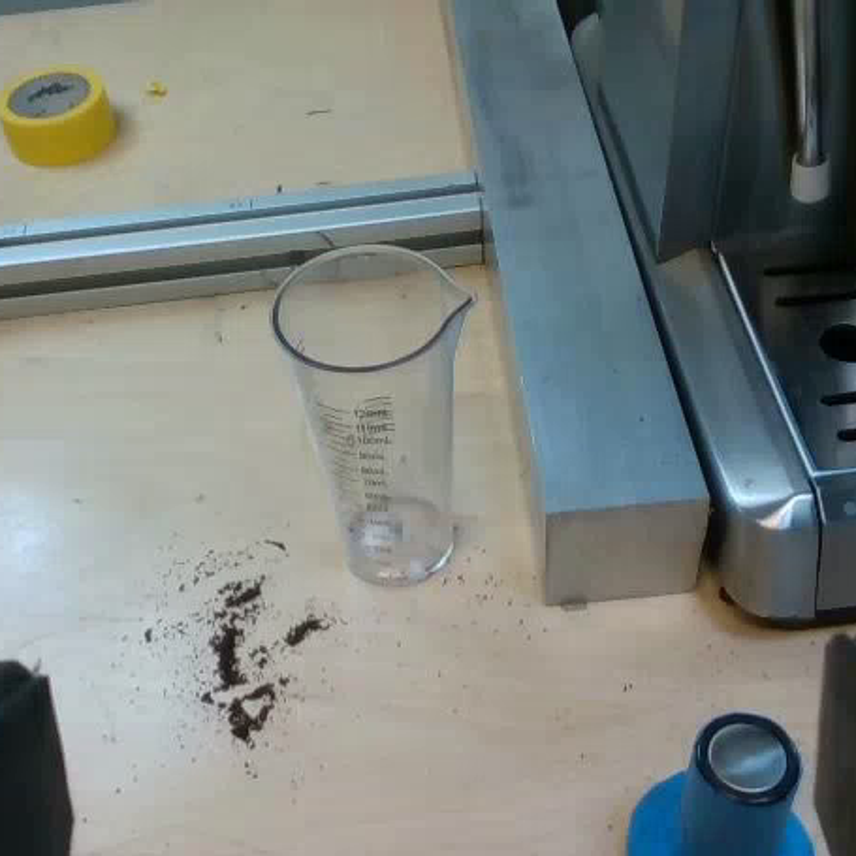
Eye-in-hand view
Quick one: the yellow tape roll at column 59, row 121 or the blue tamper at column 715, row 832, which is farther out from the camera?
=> The yellow tape roll, I'd say.
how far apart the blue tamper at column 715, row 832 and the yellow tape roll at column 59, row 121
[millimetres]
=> 465 mm
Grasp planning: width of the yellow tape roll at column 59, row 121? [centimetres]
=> 5.4 cm, roughly.
